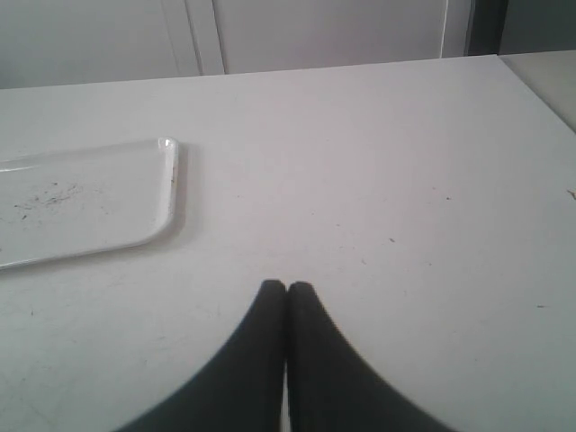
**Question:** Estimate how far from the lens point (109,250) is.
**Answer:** That's 38.3 centimetres.

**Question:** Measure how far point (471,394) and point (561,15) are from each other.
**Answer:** I get 87.2 centimetres.

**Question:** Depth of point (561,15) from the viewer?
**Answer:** Depth: 86.3 centimetres.

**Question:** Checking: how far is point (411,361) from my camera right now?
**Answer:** Maybe 27.9 centimetres.

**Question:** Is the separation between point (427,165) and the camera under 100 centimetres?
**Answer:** yep

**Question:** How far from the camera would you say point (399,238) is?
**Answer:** The camera is 36.8 centimetres from point (399,238).

